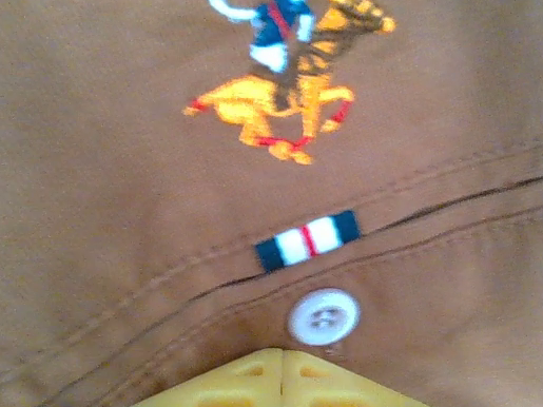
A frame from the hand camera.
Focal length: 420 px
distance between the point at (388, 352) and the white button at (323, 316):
0.8 inches
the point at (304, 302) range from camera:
3.6 inches
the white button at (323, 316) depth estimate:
3.6 inches
